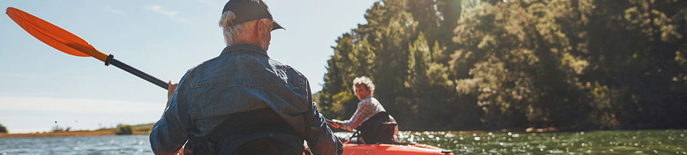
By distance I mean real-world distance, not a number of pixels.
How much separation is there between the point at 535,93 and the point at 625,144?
43.0 feet

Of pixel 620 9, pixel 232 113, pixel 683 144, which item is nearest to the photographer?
pixel 232 113

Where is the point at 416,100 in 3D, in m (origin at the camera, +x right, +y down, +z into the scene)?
(5.32, 1.68, 37.85)

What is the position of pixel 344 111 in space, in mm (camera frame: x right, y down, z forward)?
(66, 2907, 43755)

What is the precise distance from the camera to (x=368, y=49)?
1728 inches

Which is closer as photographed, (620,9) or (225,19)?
(225,19)

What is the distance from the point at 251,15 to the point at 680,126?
82.9ft

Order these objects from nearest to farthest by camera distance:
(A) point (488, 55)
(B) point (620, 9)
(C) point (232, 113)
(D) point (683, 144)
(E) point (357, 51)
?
(C) point (232, 113)
(D) point (683, 144)
(B) point (620, 9)
(A) point (488, 55)
(E) point (357, 51)

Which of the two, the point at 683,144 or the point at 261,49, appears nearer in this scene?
the point at 261,49

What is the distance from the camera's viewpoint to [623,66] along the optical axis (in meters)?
24.1

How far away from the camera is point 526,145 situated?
45.6 ft

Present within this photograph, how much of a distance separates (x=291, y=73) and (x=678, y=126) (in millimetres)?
25232

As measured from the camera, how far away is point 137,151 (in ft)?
60.3

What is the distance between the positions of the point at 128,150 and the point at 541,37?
20002 mm

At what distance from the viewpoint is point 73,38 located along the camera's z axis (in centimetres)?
455

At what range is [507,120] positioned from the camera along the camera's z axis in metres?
29.3

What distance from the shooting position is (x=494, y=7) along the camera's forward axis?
29429 millimetres

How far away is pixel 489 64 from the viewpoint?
28078mm

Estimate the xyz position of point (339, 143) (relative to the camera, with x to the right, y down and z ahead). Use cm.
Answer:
(-2, 37, 289)

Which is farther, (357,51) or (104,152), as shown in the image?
(357,51)

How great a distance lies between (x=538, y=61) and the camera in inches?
1030

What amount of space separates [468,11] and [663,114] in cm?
1232

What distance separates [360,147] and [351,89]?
34212 millimetres
